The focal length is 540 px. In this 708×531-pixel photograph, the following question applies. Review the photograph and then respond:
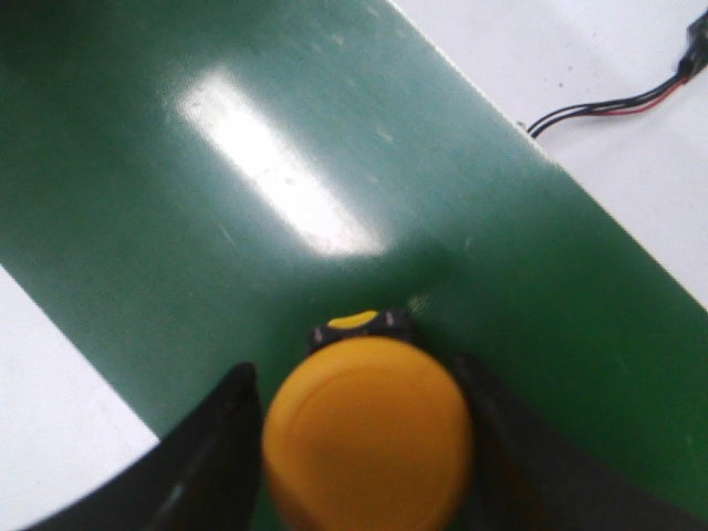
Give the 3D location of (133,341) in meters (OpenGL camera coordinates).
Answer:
(-0.070, -0.029, -0.177)

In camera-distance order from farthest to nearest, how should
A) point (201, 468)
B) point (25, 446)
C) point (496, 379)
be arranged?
point (25, 446) > point (496, 379) > point (201, 468)

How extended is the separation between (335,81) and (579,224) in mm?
89

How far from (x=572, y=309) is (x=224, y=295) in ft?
0.359

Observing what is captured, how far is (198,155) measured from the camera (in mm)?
178

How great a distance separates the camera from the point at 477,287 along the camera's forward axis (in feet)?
0.560

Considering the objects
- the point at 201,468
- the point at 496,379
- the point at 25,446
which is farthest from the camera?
the point at 25,446

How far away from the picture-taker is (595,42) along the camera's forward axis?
245 millimetres

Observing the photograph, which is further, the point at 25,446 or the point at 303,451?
the point at 25,446

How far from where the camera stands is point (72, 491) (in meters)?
0.247

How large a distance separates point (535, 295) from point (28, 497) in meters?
0.238

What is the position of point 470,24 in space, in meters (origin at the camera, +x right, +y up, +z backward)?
(0.054, 0.103, -0.247)

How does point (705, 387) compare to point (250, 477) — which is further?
point (705, 387)

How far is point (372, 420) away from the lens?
0.093m

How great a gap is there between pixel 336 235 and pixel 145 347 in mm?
72

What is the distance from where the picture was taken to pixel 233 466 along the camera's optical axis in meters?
0.075

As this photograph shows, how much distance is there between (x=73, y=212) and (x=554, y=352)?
160 mm

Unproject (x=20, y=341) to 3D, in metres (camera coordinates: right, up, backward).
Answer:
(-0.151, -0.041, -0.252)

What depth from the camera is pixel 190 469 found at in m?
0.074

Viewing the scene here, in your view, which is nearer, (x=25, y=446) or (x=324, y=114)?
(x=324, y=114)

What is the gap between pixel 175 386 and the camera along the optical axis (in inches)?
6.91

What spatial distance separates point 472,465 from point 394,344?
3.2 cm

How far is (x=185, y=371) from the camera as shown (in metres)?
0.176
